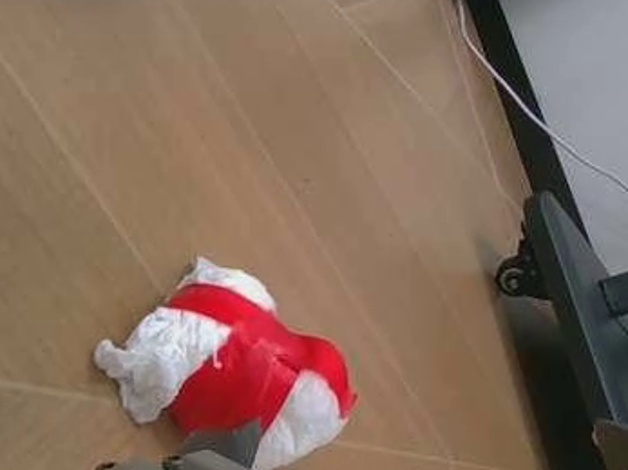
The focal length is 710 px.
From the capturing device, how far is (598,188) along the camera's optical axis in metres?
1.10

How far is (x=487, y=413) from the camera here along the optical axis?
0.55 m

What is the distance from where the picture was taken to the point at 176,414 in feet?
0.83

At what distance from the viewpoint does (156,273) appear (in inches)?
11.64

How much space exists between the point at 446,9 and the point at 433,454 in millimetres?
865

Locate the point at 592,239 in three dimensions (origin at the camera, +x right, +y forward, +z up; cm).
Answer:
(44.0, 107.7, -0.7)

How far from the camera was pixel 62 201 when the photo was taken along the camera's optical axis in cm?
27.0

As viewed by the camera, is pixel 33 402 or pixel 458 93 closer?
pixel 33 402

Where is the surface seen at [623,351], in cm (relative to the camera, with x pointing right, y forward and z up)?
(32.8, 71.5, -12.4)

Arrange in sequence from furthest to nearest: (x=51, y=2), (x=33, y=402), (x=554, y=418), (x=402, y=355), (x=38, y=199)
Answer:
(x=554, y=418), (x=402, y=355), (x=51, y=2), (x=38, y=199), (x=33, y=402)

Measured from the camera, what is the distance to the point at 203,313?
248mm

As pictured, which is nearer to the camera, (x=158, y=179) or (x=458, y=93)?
(x=158, y=179)

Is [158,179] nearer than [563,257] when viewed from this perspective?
Yes

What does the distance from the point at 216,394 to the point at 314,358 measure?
0.04 m

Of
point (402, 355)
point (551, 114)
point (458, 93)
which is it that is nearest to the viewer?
point (402, 355)

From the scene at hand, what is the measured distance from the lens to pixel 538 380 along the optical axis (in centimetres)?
71.5

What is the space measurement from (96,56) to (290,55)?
20.5cm

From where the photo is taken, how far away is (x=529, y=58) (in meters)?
1.26

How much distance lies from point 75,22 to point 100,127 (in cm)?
5.1

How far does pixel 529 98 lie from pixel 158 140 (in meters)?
1.01

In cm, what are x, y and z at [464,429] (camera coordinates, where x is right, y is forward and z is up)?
(10.9, 49.9, -14.1)

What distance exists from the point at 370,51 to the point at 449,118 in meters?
0.21

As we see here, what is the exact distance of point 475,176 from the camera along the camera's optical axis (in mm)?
838
